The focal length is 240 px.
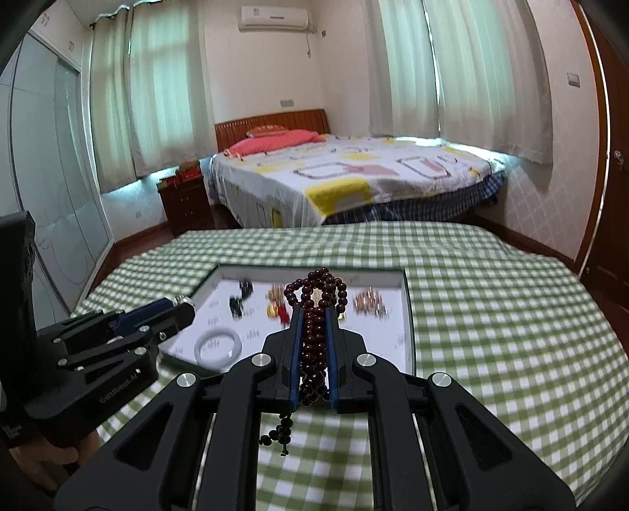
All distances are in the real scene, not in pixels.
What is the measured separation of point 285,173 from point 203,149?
1753 mm

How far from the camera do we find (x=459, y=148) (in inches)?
54.80

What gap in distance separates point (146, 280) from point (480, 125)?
1841mm

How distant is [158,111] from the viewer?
172.1 centimetres

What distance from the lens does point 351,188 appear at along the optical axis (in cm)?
69.9

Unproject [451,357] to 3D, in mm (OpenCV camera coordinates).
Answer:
(165, 126, 239)

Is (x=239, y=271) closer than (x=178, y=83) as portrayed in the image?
Yes

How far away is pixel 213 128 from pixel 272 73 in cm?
99.5

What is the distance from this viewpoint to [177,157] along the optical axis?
2.01 m

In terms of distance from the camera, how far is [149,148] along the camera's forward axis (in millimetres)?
1799

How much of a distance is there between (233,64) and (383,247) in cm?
272.8

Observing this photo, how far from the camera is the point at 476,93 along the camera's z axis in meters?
1.05

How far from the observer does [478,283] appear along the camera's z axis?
0.34 meters

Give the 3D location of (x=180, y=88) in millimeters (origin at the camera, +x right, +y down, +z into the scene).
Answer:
(-1344, -1655, 1727)

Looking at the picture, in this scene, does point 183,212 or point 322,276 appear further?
point 183,212

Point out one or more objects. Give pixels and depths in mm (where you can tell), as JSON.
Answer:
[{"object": "white bangle", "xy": [217, 344]}, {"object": "dark red bead bracelet", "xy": [315, 315]}, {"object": "tray", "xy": [407, 311], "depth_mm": 287}]

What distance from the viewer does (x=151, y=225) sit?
218.1 cm

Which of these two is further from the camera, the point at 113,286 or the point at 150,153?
the point at 150,153
